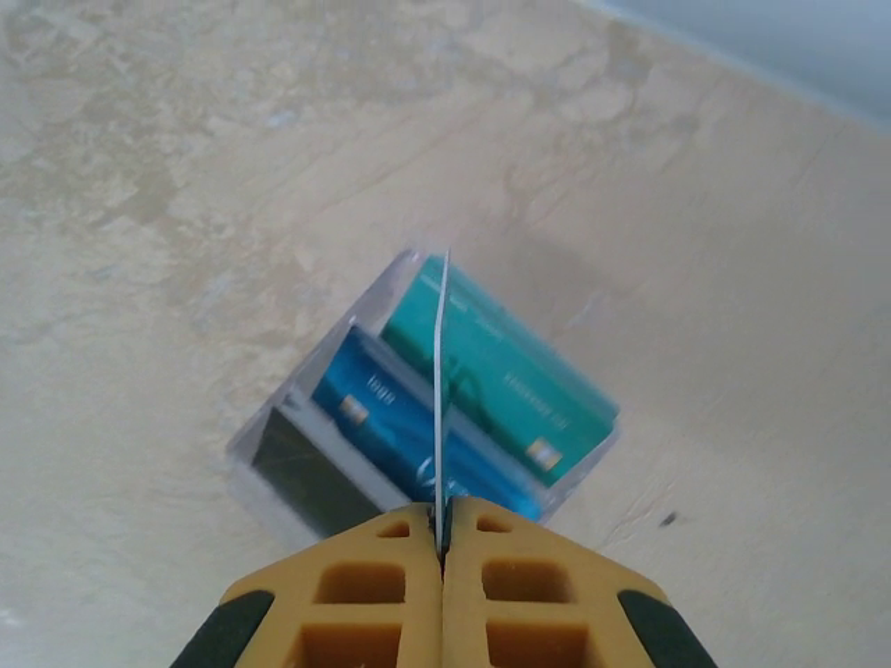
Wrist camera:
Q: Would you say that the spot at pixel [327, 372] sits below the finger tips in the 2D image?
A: No.
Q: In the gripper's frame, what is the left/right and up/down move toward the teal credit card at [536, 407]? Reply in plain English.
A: Move 3 centimetres right and 4 centimetres down.
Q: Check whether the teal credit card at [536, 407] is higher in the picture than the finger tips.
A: Yes.
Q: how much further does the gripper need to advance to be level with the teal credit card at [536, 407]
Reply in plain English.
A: I'd say 9 centimetres.
